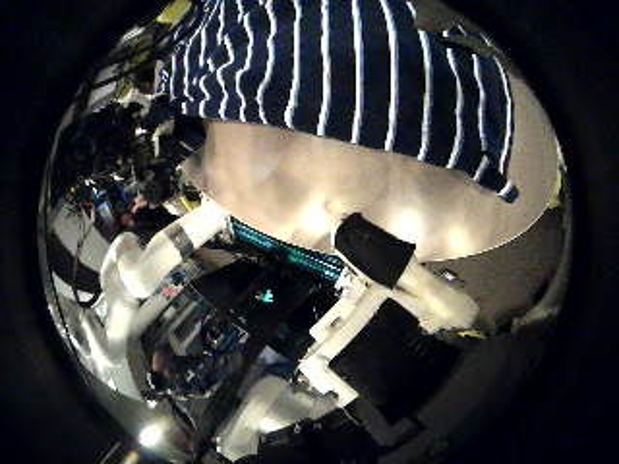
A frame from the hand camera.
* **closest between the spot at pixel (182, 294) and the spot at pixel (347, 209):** The spot at pixel (347, 209).
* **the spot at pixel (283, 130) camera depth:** 14.2 cm.
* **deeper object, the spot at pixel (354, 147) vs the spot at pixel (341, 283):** The spot at pixel (341, 283).
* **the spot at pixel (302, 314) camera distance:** 34.1 cm.
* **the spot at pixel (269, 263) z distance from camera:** 35.1 cm.
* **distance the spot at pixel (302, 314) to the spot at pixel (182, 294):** 577.6 cm.
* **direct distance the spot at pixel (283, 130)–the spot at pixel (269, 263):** 29.4 cm.
